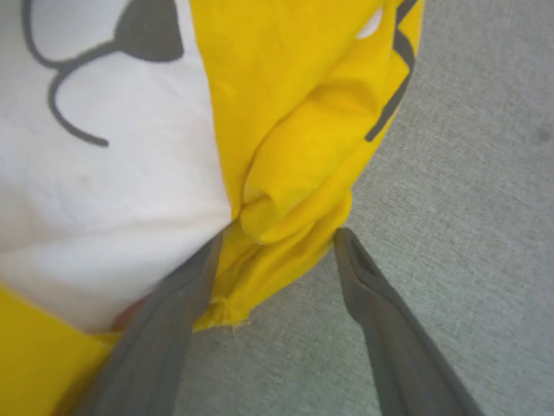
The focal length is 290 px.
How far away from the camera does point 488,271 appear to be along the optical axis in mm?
114

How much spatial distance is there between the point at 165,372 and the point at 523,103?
17.2 cm

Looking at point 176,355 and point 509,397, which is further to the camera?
point 509,397

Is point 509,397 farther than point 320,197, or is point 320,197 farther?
point 509,397

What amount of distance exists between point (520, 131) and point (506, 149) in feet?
0.040

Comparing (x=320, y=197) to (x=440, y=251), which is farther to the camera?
(x=440, y=251)

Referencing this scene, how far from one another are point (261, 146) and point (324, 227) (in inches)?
1.47

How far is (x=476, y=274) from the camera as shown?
113 mm

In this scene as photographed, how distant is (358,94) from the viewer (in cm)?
7.9

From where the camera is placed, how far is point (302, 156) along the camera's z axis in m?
0.073

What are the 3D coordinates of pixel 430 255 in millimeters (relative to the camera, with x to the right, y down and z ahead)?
(59, 18, 111)

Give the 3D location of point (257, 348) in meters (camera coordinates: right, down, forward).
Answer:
(-0.007, 0.049, 0.100)

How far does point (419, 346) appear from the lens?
0.212 feet

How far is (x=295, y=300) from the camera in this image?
103 mm

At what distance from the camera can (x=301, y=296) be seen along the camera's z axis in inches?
4.06

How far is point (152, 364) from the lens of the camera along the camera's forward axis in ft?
0.199

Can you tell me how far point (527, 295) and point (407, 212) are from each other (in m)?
0.061

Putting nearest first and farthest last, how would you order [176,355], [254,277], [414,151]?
[176,355], [254,277], [414,151]

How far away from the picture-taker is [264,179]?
7.5 centimetres

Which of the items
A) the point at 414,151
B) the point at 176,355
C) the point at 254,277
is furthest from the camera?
the point at 414,151

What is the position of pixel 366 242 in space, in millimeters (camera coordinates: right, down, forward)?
(34, 13, 108)

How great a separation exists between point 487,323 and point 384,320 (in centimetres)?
7.0

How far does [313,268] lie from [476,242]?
0.067 m
